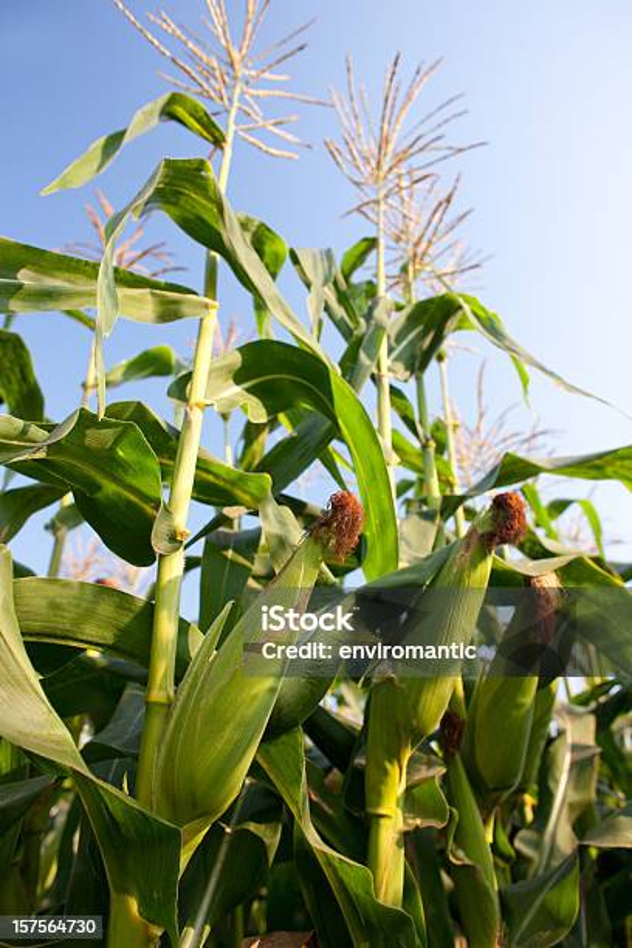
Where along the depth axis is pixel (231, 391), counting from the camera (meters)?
I'd say 1.445m.

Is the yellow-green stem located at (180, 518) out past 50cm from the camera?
Yes

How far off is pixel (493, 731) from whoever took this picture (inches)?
Close to 51.4in.

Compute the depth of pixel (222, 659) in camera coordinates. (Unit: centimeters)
It's roughly 104.2cm from the lens.

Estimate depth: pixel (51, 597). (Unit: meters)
About 1.166m from the camera.

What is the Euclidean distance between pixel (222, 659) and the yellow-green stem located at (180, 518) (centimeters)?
That's roughly 22.0cm.

